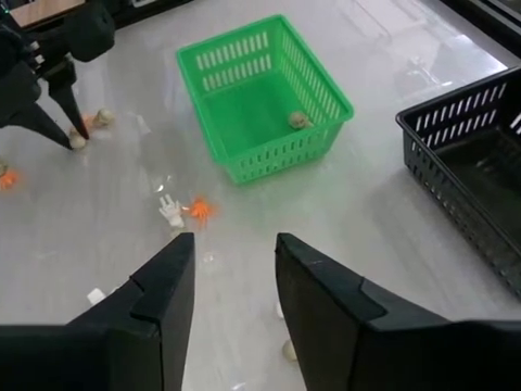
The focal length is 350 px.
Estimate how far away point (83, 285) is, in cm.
30.0
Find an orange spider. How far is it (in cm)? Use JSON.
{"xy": [201, 211], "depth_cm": 31.2}
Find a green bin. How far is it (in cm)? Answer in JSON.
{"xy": [256, 76], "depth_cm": 38.1}
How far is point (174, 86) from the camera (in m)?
0.41
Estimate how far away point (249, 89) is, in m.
0.38
